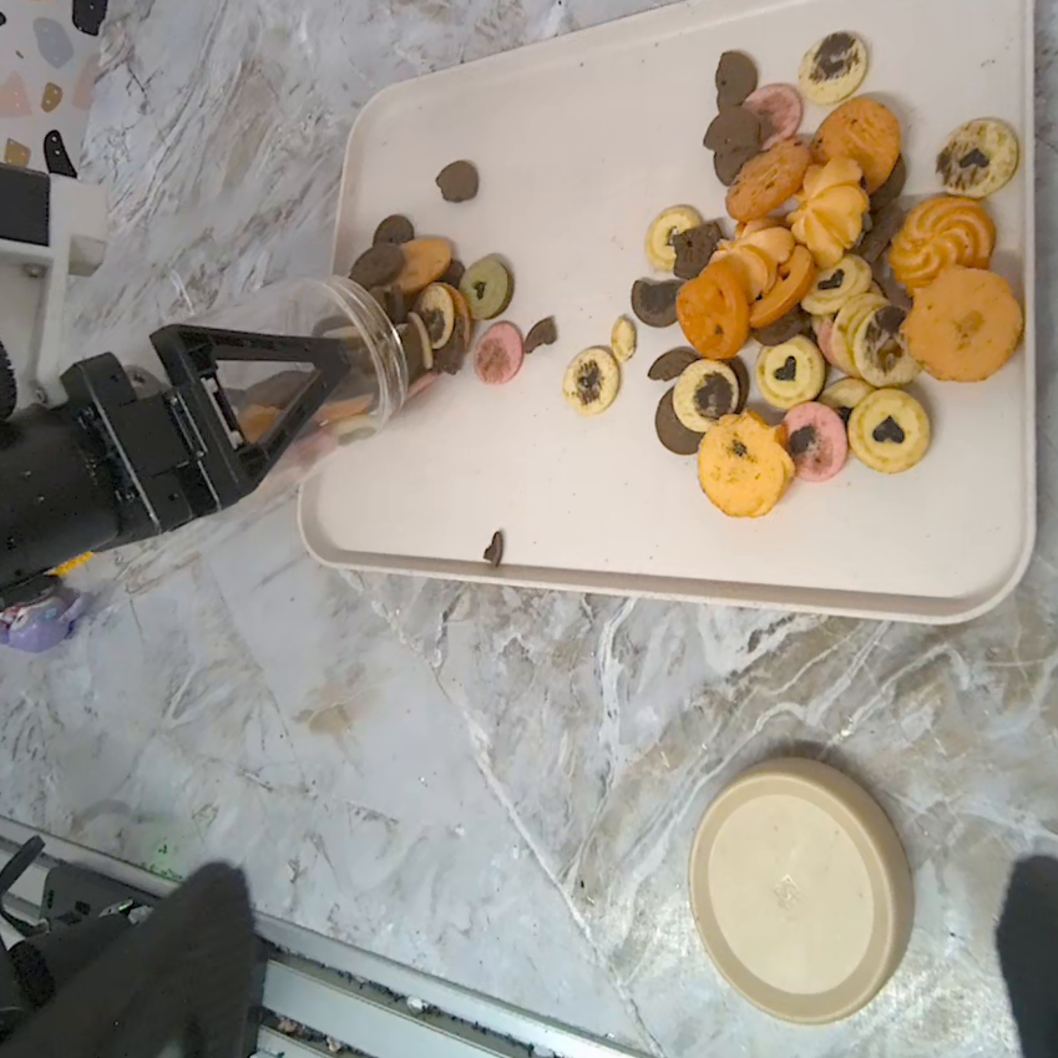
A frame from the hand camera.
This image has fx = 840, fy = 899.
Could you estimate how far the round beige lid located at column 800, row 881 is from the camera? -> Roughly 30.7 cm.
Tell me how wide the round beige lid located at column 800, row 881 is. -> Roughly 8.4 cm.
